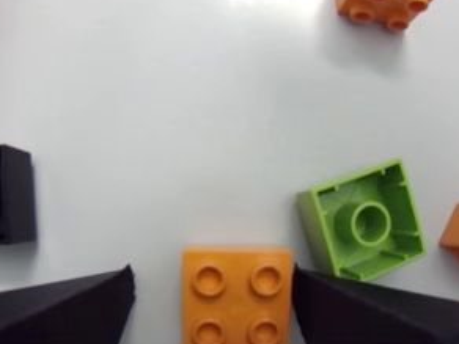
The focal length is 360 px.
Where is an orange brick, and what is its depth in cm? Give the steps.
Location: (238, 300)
Endpoints: (183, 300), (290, 300)
Size in the image = 290 - 183 = 107 px
Physical size: about 3.1 cm
Depth = focal length * physical size / size in the image = 360 * 3.1 / 107 = 10.4 cm
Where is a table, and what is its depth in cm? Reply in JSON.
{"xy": [164, 69], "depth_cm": 12.2}
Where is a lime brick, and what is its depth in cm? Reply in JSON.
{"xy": [367, 222], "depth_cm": 10.5}
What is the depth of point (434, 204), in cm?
11.8
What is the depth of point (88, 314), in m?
0.077
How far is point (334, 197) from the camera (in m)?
0.110
